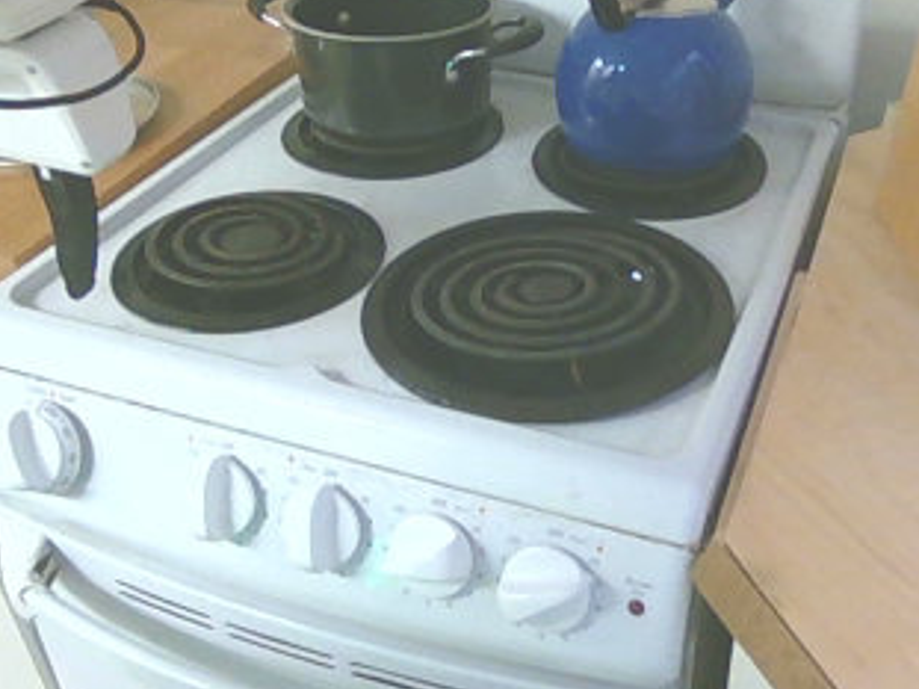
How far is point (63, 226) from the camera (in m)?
0.631
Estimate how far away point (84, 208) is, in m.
0.640
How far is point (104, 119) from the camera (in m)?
0.581
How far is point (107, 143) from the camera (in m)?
0.586
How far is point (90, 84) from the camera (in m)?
0.570
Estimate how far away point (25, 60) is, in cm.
55.1
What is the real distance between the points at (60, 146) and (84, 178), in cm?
4.8
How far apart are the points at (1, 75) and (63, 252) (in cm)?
11.0
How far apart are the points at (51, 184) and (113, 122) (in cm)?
6.0
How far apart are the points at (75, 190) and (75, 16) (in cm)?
10.2
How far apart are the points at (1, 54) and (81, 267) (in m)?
0.145
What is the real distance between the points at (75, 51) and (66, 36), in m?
0.008
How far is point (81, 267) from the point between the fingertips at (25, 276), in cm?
5.6
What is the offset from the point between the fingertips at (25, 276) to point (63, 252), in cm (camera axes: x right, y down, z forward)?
4.1, -1.3, -4.4
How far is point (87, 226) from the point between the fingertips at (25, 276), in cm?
7.1
